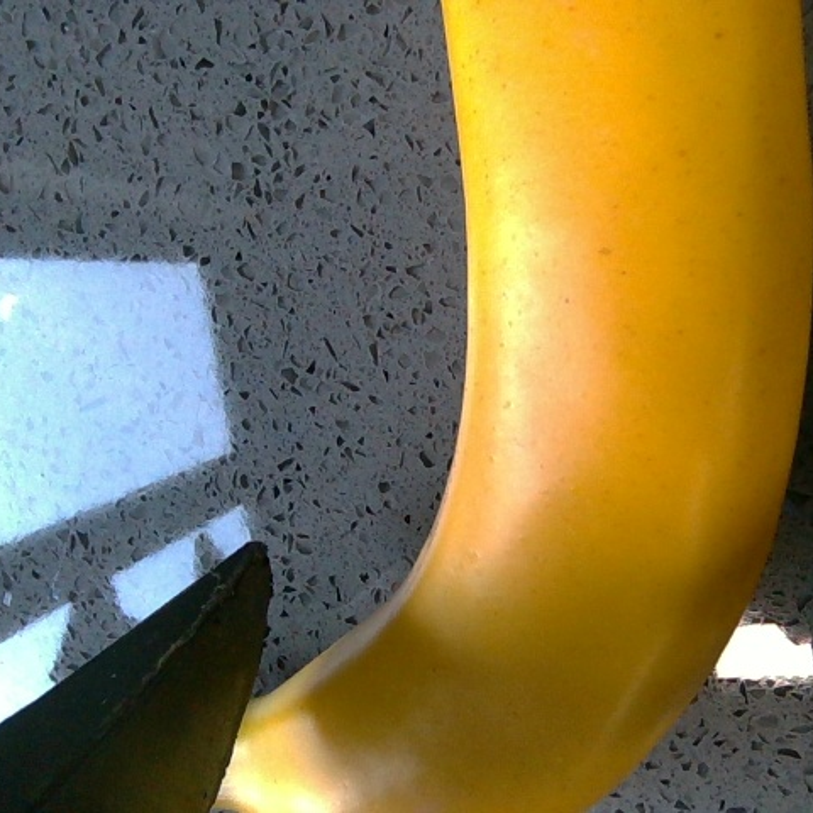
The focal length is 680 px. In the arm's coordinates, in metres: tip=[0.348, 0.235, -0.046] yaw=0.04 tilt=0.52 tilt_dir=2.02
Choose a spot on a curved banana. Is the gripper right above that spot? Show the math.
Curved banana: at (636, 156)
Spot straight below the gripper: (547, 565)
Gap right in the picture ≈ 0.012 m
Gap up in the picture ≈ 0.049 m
Picture right, in the arm's axes = (cos(yaw), sin(yaw)) = (cos(0.04), sin(0.04)) = (0.999, 0.040)
Picture up, in the arm's axes = (-sin(yaw), cos(yaw)) = (-0.040, 0.999)
Move = gap right * picture right + gap up * picture up = 0.012 * (0.999, 0.040) + 0.049 * (-0.040, 0.999) = (0.010, 0.049) m
New position = tip + move = (0.348, 0.235) + (0.010, 0.049) = (0.358, 0.284) m
Distance to move = sqrt(0.010^2 + 0.049^2) = 0.050 m
Lined up (within 0.02 m)? 0.050 >= 0.02, so no
